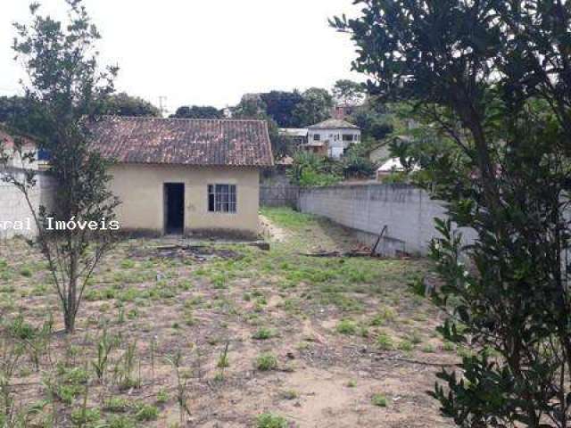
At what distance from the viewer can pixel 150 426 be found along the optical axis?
3918mm

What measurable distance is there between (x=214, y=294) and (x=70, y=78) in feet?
12.8

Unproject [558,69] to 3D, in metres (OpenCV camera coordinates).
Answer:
(0.98, -0.52, 2.04)

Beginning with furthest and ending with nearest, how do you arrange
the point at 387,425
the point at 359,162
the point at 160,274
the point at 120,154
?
the point at 359,162
the point at 120,154
the point at 160,274
the point at 387,425

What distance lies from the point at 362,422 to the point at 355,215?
15105mm

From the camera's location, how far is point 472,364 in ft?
6.79

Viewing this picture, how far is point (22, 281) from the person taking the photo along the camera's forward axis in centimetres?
953

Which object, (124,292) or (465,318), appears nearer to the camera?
(465,318)

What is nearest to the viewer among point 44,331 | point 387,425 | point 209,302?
point 387,425

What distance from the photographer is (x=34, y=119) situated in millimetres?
6332

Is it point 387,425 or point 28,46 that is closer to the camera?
point 387,425

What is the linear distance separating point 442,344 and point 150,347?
10.3 ft

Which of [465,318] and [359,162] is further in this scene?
[359,162]

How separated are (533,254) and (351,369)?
11.6ft

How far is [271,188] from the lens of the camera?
32.6 metres

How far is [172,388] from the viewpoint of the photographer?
4.64m

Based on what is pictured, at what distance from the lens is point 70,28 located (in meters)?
6.42

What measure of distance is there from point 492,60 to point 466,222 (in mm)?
631

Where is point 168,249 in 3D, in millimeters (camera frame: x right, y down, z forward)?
(-2864, 860, 13883)

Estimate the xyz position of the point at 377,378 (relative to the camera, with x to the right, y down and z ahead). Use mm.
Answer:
(818, 1457, 5035)

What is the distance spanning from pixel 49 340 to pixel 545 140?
5.29m

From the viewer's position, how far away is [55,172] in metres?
6.76

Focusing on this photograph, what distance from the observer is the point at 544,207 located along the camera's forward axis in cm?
206
